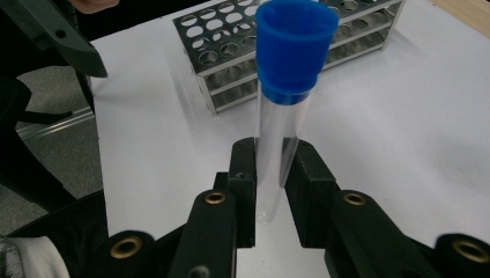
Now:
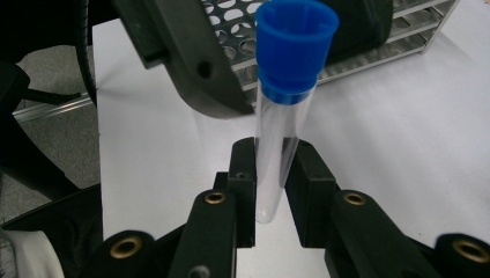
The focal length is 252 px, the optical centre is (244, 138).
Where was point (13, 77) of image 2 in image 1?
[15, 91]
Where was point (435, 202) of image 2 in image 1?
[398, 172]
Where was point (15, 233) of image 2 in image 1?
[20, 239]
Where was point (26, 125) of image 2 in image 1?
hidden
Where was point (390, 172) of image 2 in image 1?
[359, 150]
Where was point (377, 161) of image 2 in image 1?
[348, 143]
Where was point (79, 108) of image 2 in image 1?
[70, 126]
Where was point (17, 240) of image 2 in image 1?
[23, 245]
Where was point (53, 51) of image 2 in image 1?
[43, 73]
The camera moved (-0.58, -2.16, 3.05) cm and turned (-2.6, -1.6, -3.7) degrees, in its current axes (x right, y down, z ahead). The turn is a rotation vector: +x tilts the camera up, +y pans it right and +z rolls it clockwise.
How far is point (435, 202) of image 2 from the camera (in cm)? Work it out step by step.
In image 1: (398, 172)
Lens distortion: small
Without the rotation = (398, 172) rotated by (2.6, 1.6, 3.7) degrees = (405, 171)
Shift in y = 171 − 202 = -31 px
Pixels from centre = 171 − 138 = 33 px
Depth = (focal length × move down − pixels from centre × move ahead) ÷ shift = (252 × (-2.16) − 33 × 3.05) ÷ (-31) = (-544.32 − 100.65) ÷ (-31) = -644.97 ÷ (-31) = 20.8 cm
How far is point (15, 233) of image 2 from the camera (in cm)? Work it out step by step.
In image 1: (20, 239)
Lens distortion: small
Without the rotation = (20, 239) rotated by (2.6, 1.6, 3.7) degrees = (30, 210)
Shift in y = 210 − 233 = -23 px
Pixels from centre = 210 − 138 = 72 px
Depth = (focal length × move down − pixels from centre × move ahead) ÷ shift = (252 × (-2.16) − 72 × 3.05) ÷ (-23) = (-544.32 − 219.6) ÷ (-23) = -763.92 ÷ (-23) = 33.2 cm
